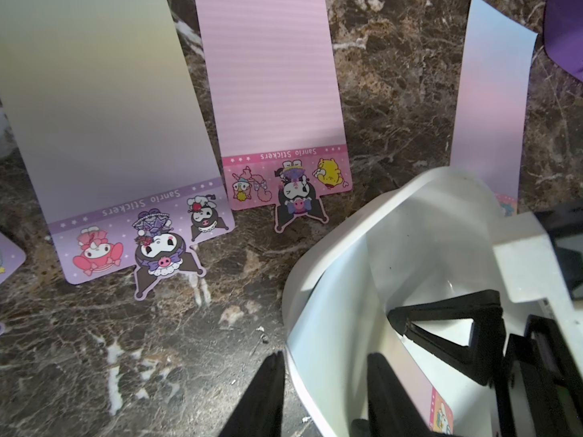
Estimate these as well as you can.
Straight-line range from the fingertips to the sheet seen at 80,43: 20.6 cm.
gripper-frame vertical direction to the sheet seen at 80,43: Up.
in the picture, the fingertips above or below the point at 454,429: Above.
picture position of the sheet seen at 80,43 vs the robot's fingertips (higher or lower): Higher.
